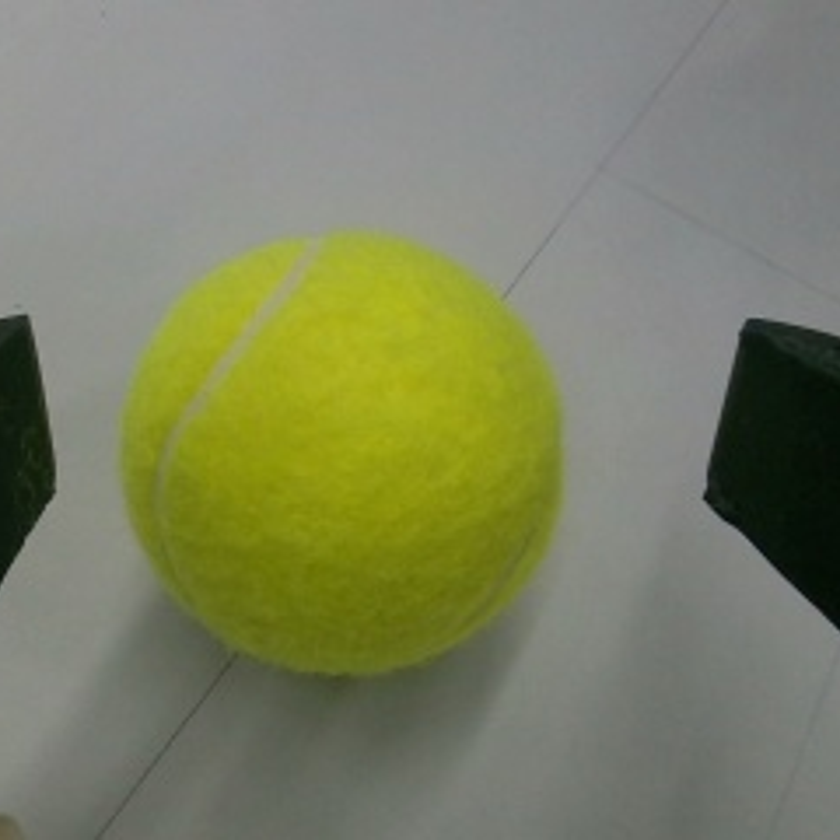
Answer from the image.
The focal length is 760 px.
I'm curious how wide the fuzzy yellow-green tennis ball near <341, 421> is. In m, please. Roughly 0.057 meters.
